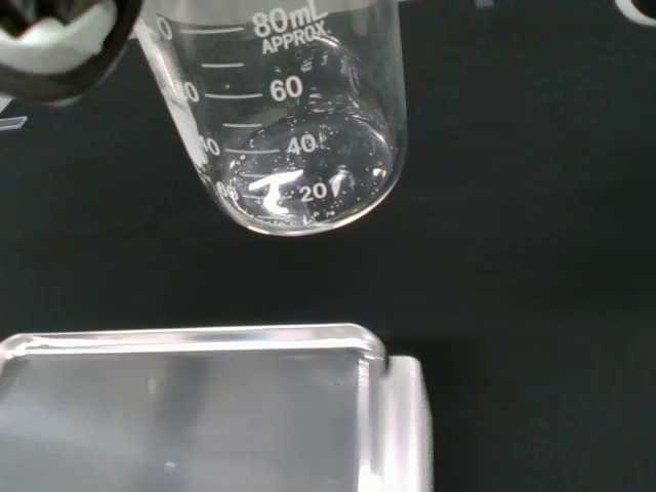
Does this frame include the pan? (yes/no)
yes
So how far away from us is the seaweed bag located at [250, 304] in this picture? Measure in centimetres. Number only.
not in the image
